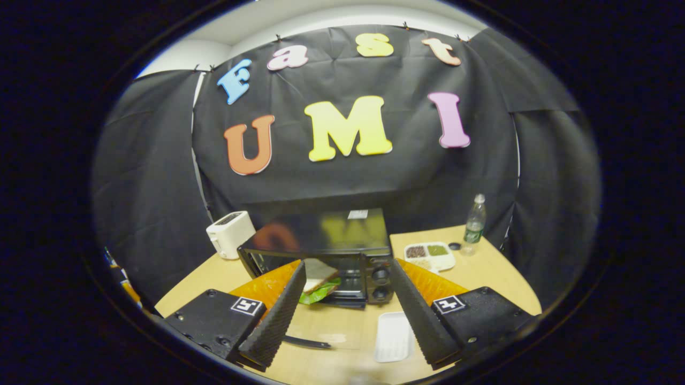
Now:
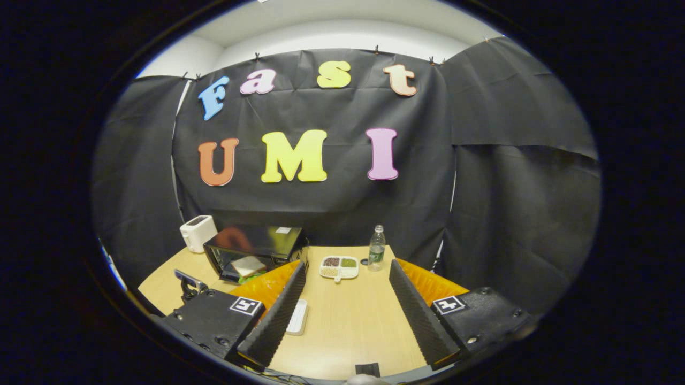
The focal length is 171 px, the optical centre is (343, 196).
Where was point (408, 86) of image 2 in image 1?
[451, 57]
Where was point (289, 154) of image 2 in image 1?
[342, 125]
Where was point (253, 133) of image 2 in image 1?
[292, 106]
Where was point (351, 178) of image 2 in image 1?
[421, 147]
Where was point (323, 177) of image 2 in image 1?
[388, 148]
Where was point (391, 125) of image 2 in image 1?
[451, 91]
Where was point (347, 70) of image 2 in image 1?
[386, 41]
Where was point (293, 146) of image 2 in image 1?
[345, 115]
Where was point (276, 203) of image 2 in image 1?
[330, 186]
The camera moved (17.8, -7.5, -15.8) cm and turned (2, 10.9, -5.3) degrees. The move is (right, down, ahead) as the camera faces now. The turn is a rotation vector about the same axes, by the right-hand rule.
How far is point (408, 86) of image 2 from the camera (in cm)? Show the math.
In image 1: (451, 57)
Lens distortion: too large to triangulate
Estimated depth ≈ 73.1 cm
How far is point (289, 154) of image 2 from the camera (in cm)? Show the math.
In image 1: (342, 125)
Lens distortion: too large to triangulate
Estimated depth ≈ 80.6 cm
